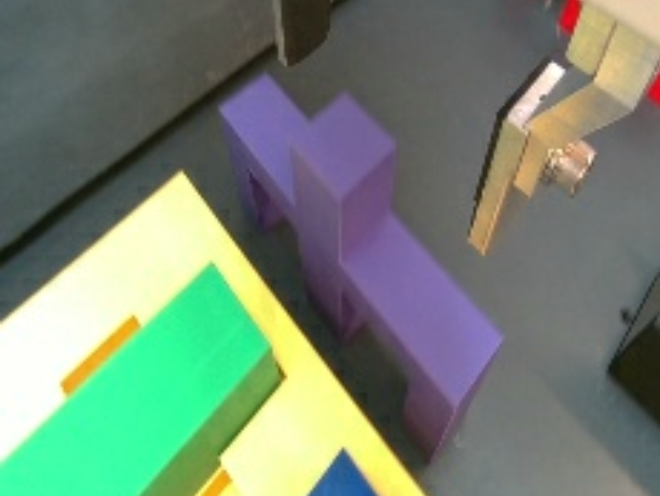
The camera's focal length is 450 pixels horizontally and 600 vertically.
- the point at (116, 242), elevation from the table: 5.4 cm
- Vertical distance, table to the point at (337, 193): 10.1 cm
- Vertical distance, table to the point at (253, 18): 2.3 cm
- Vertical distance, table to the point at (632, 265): 0.0 cm
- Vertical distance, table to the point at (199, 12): 3.8 cm
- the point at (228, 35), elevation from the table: 2.4 cm
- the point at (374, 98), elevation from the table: 0.0 cm
